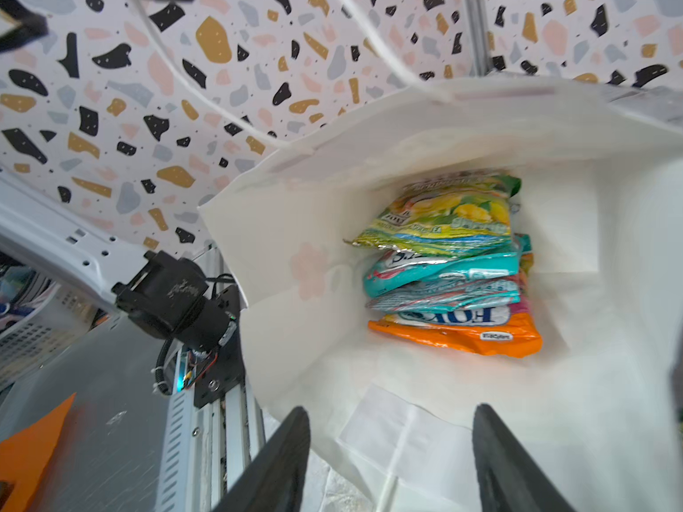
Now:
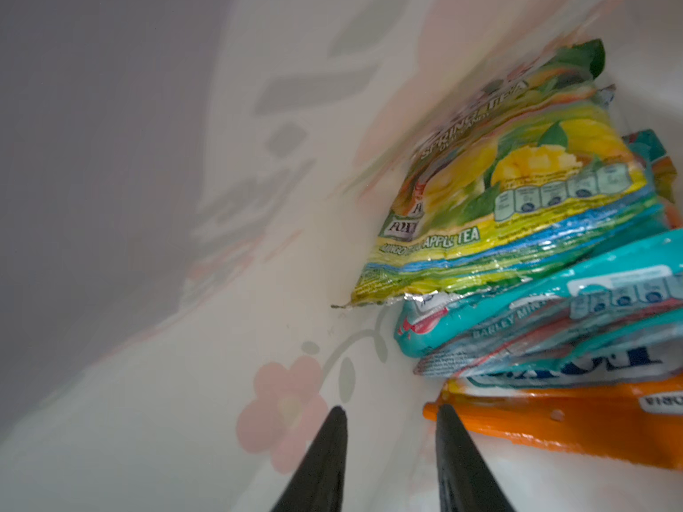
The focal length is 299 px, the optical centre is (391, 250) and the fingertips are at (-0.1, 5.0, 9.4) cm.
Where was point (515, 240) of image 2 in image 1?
[456, 237]
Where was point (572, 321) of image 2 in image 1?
[465, 292]
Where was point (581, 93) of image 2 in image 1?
[503, 195]
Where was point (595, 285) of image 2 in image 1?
[480, 272]
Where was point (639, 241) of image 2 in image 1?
[501, 253]
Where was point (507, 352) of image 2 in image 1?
[429, 300]
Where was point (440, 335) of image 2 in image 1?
[397, 281]
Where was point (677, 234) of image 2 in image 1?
[514, 254]
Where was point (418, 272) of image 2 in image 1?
[403, 239]
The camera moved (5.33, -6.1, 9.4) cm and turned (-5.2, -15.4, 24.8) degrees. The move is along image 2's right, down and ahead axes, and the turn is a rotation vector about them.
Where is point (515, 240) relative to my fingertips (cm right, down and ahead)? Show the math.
Same point in image 1: (456, 237)
Lens distortion: small
With the camera's turn undone = (456, 237) rotated by (5.2, 15.4, -24.8) degrees = (527, 160)
Shift in y = 160 − 240 = -80 px
Pixels from centre = 160 − 250 = -90 px
Depth = (focal length × move down − pixels from centre × move ahead) ÷ shift = (299 × (-6.1) − (-90) × 9.4) ÷ (-80) = (-1823.9 − (-846)) ÷ (-80) = -977.9 ÷ (-80) = 12.2 cm
Right of the camera = (x − centre x) × depth ÷ focal length = (515 − 391) × 12.2 ÷ 299 = 5.1 cm
Down from the camera = (y − centre y) × depth ÷ focal length = (240 − 250) × 12.2 ÷ 299 = -0.4 cm
Offset = (right, down, depth) − fingertips = (5.1, -0.4, 12.2) − (-0.1, 5.0, 9.4) = (5.2, -5.4, 2.8) cm
Would closing now pinch that exact spot? no
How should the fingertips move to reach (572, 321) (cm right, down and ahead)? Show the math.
Same point in image 1: (465, 292)
Lens distortion: small
With the camera's turn undone = (465, 292) rotated by (5.2, 15.4, -24.8) degrees = (562, 211)
Shift in y = 211 − 321 = -110 px
Pixels from centre = 211 − 250 = -39 px
Depth = (focal length × move down − pixels from centre × move ahead) ÷ shift = (299 × (-6.1) − (-39) × 9.4) ÷ (-110) = (-1823.9 − (-366.6)) ÷ (-110) = -1457.3 ÷ (-110) = 13.2 cm
Right of the camera = (x − centre x) × depth ÷ focal length = (572 − 391) × 13.2 ÷ 299 = 8.0 cm
Down from the camera = (y − centre y) × depth ÷ focal length = (321 − 250) × 13.2 ÷ 299 = 3.1 cm
Offset = (right, down, depth) − fingertips = (8.0, 3.1, 13.2) − (-0.1, 5.0, 9.4) = (8.1, -1.9, 3.8) cm
Would closing now pinch that exact spot? no
